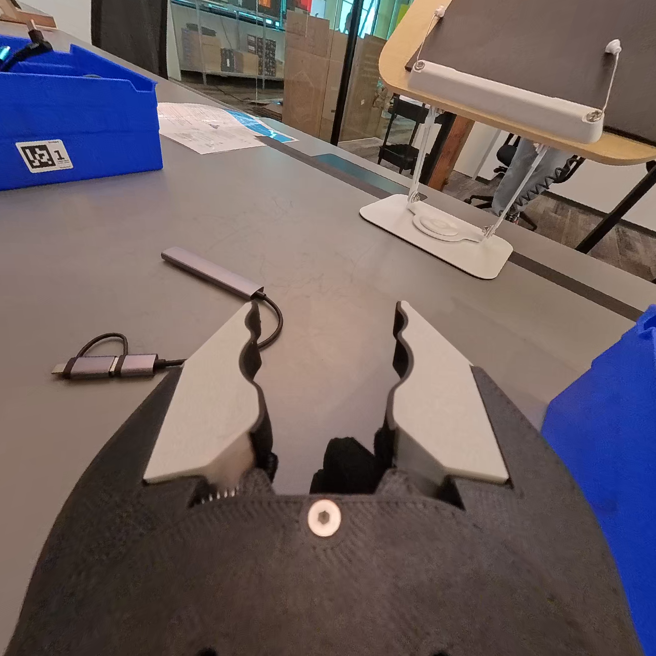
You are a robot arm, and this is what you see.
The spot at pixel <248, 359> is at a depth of 0.1 m.
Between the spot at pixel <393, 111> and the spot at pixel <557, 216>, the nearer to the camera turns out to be the spot at pixel <393, 111>.
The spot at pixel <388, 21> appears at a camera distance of 3.8 m.
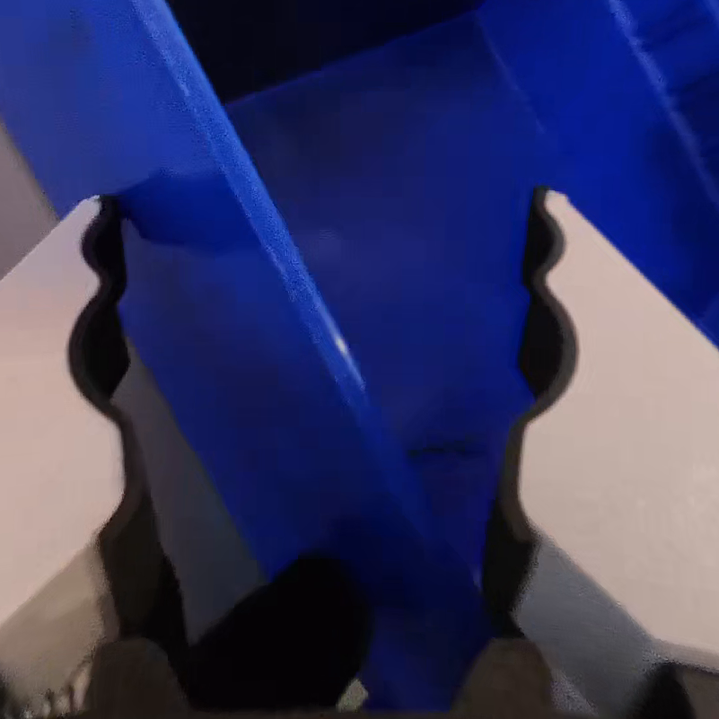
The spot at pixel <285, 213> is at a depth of 0.2 m.
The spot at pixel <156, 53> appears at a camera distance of 0.1 m.
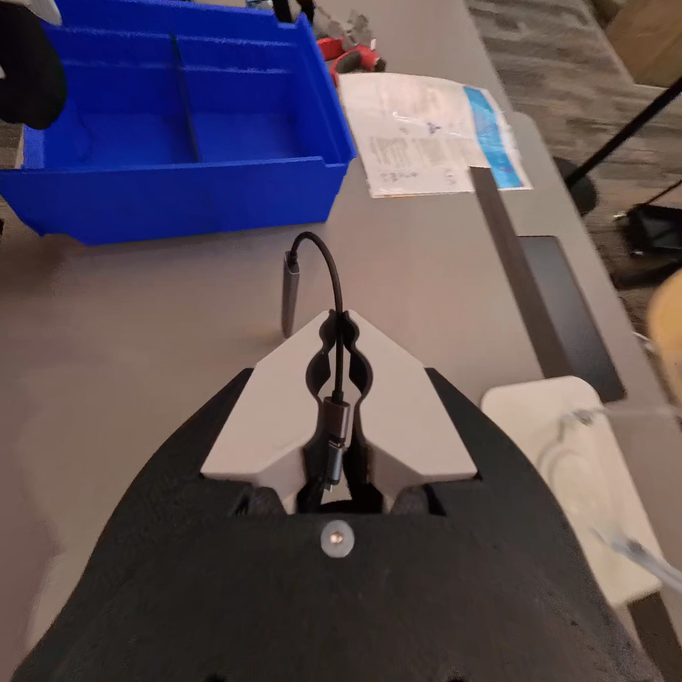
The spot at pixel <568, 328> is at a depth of 0.4 m.
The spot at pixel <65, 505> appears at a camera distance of 0.2 m.
